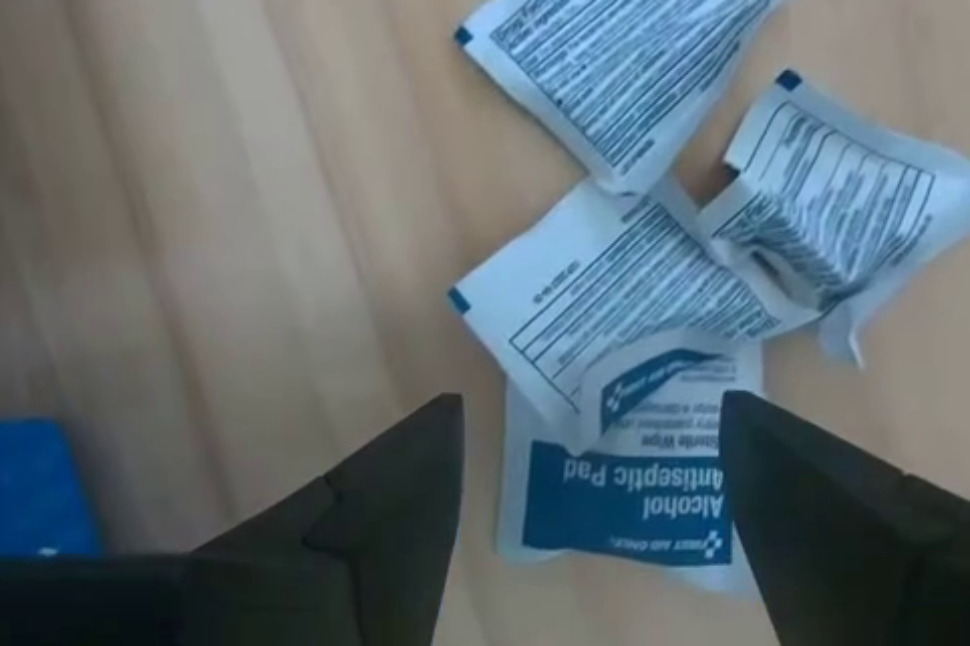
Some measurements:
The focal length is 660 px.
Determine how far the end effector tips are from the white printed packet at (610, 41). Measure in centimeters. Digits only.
6.5
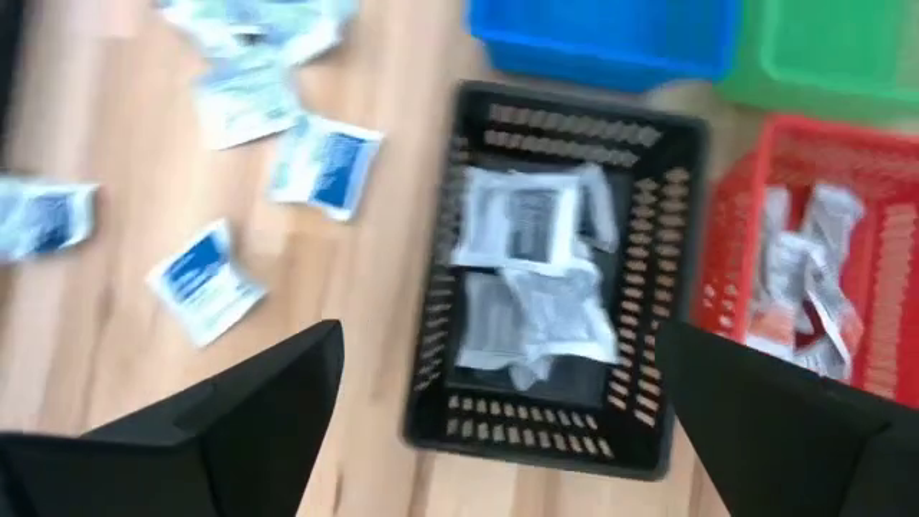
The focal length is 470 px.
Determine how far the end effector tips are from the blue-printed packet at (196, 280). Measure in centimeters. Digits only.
19.8
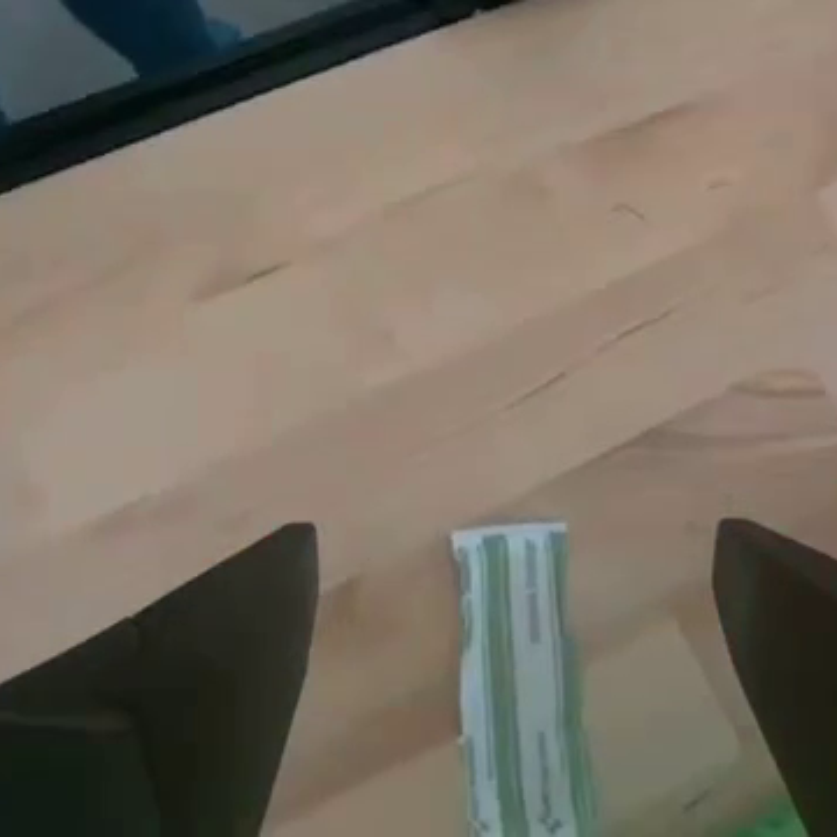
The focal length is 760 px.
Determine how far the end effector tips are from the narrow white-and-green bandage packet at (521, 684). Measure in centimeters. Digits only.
11.5
